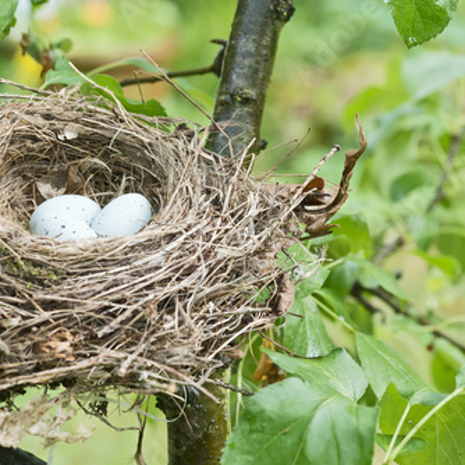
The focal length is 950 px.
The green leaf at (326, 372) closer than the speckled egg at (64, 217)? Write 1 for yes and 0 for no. 1
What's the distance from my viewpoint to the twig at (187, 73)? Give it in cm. 37.8
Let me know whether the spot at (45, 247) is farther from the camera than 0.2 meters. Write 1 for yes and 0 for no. 1
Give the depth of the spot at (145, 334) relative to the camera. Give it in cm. 29.1
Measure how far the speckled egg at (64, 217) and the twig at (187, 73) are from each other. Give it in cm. 7.5
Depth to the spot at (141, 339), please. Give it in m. 0.290
